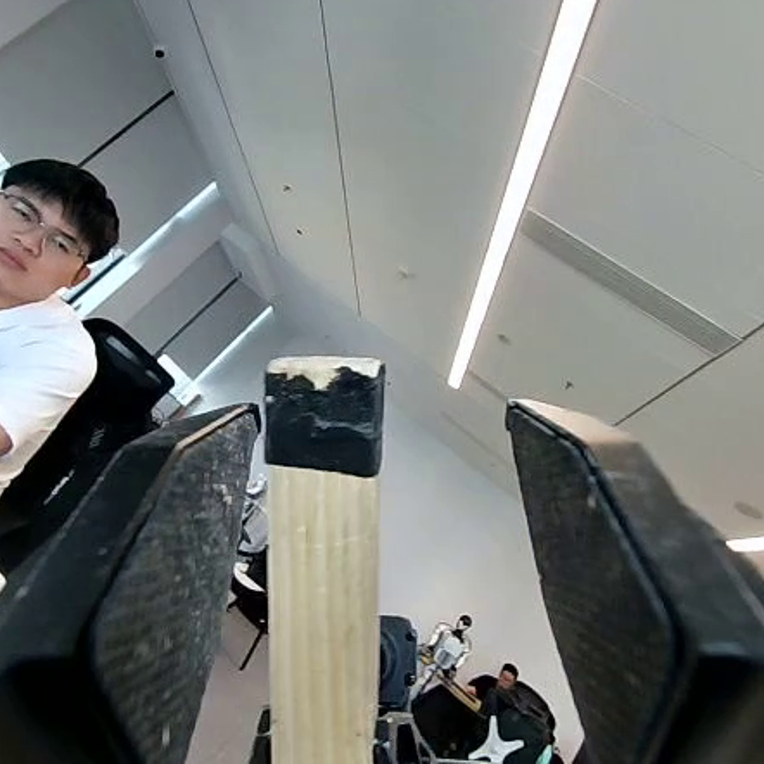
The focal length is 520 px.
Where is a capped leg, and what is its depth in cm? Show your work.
Position in the image: (324, 540)
Opposite edges: (268, 560), (379, 560)
Size in the image = 379 - 268 = 111 px
True size ~ 2.3 cm
Depth = focal length * true size / size in the image = 520 * 2.3 / 111 = 10.8 cm
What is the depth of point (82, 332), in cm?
101.6
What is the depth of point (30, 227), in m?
0.883
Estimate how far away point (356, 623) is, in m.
0.109
